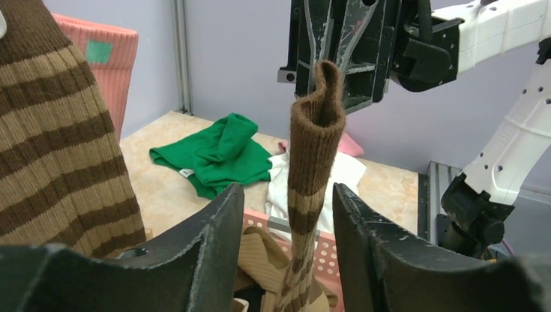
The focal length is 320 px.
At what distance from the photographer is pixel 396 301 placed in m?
0.063

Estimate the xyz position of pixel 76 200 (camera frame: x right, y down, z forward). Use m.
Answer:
(-0.100, 0.022, 0.166)

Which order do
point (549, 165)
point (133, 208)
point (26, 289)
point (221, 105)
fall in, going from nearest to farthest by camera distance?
point (26, 289)
point (133, 208)
point (549, 165)
point (221, 105)

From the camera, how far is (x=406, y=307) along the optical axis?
0.191ft

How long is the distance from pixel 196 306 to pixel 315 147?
6.1 centimetres

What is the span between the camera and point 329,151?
0.372 feet

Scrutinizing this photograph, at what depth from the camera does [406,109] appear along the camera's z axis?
2.563 ft

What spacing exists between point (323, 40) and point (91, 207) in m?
0.151

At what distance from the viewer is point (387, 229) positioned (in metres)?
0.091

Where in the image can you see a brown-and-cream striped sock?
(313,139)

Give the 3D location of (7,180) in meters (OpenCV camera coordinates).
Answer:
(-0.110, 0.010, 0.135)

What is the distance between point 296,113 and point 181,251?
63mm

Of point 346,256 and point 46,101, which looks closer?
point 346,256

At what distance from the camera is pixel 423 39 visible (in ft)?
0.905

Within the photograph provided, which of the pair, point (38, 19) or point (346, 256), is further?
point (38, 19)

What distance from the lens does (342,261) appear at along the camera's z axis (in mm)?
122

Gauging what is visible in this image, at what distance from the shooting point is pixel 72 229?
16.7cm

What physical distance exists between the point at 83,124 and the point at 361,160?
72.0 cm
